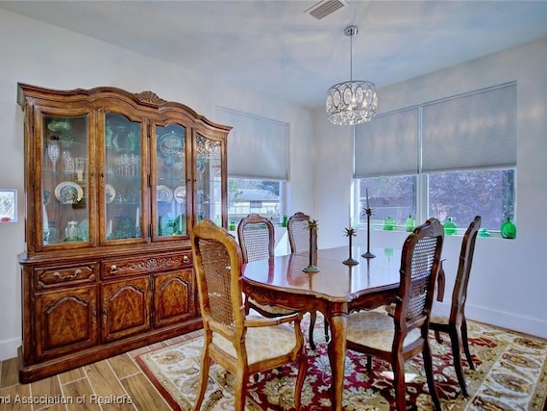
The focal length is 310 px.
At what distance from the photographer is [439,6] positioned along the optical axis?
2.37 m

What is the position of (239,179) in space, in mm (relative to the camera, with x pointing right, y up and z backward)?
(-455, 348, -4106)

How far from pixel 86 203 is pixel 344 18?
2.58 meters

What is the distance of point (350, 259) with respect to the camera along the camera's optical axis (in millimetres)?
2308

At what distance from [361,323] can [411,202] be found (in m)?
2.40

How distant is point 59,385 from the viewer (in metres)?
2.07

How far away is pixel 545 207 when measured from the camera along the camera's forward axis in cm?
293

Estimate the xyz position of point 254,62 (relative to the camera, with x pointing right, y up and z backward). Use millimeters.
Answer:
(-209, 1533, -3284)

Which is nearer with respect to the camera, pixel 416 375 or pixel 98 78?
pixel 416 375

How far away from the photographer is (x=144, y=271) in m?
2.65

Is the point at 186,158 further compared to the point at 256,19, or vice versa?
the point at 186,158

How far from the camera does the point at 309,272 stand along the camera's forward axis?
2.03 meters

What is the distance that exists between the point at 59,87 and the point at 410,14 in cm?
300

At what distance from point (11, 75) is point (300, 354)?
3.01 m

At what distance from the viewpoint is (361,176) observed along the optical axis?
14.3 feet

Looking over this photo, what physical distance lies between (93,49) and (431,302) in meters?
3.43

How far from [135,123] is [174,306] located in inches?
67.2

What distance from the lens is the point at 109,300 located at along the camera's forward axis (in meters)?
2.46

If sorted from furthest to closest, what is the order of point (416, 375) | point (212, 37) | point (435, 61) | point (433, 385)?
point (435, 61) → point (212, 37) → point (416, 375) → point (433, 385)

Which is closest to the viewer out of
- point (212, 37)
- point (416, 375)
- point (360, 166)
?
point (416, 375)

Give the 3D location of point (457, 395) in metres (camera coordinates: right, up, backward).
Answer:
(1.17, -1.21, -1.99)

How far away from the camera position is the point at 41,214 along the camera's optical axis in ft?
7.29

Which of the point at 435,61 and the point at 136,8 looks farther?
the point at 435,61
